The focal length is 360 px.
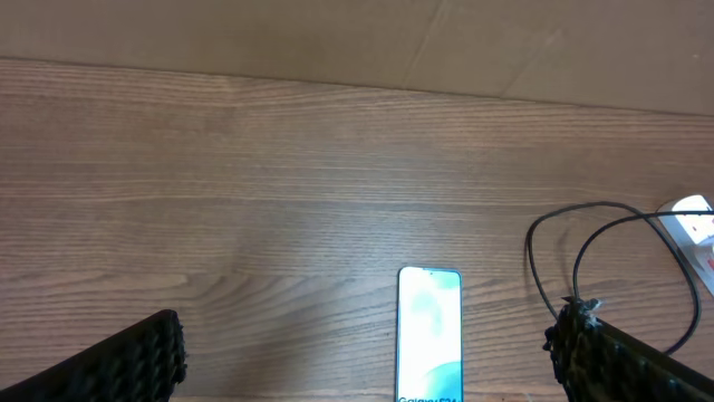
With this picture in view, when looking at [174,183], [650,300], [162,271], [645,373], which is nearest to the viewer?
[645,373]

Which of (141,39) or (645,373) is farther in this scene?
(141,39)

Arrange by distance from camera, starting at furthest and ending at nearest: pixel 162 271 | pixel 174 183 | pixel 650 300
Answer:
pixel 650 300 → pixel 174 183 → pixel 162 271

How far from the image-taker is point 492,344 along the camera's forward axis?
427mm

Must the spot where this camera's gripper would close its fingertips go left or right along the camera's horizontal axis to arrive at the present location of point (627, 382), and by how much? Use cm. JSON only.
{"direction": "right", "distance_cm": 5.4}

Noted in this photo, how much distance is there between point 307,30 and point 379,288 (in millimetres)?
303

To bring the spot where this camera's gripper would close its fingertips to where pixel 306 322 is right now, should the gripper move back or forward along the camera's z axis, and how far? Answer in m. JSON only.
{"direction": "forward", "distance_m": 0.309}

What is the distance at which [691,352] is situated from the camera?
460 millimetres

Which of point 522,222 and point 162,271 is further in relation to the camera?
point 522,222

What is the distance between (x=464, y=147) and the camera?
19.37 inches

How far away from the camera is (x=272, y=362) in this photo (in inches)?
15.29

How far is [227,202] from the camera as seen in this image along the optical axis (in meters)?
0.427

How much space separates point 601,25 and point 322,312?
442 millimetres

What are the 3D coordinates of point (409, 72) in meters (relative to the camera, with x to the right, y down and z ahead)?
(0.067, -0.168, 0.468)

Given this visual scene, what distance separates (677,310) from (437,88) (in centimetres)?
43.3

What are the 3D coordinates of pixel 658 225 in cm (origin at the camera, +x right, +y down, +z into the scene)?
(42.1, 3.3, 50.3)

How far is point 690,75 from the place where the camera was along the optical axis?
18.74 inches

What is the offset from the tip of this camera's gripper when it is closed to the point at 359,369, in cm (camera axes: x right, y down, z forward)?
(0.3, 15.1, 30.4)

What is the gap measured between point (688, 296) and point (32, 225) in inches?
31.81

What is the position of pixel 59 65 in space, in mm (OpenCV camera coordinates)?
(-367, -168, 442)

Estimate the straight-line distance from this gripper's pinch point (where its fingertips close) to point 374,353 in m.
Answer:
0.340

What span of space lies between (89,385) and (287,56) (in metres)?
0.432

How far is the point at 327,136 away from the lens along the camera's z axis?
46.7cm

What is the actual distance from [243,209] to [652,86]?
0.574 metres

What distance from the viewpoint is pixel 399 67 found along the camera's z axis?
1.513 ft

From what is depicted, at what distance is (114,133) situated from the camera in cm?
43.0

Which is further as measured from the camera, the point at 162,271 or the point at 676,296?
the point at 676,296
